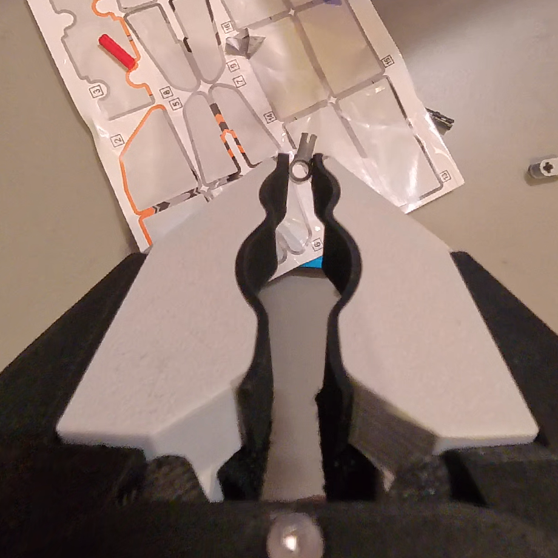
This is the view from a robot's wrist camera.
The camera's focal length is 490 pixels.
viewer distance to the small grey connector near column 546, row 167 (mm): 207
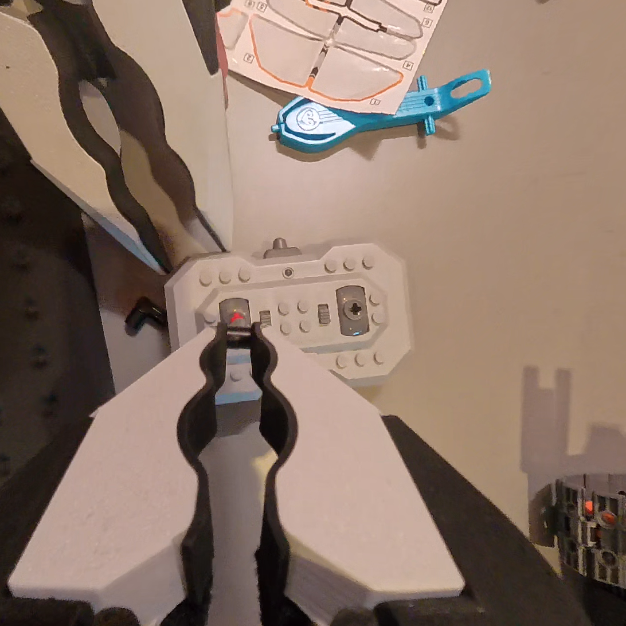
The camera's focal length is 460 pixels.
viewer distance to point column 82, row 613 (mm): 52
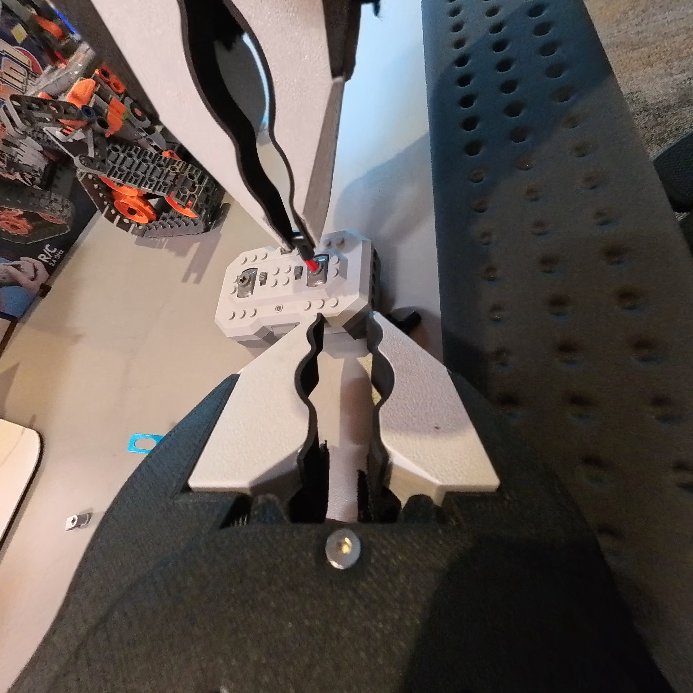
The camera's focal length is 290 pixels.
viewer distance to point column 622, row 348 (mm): 113
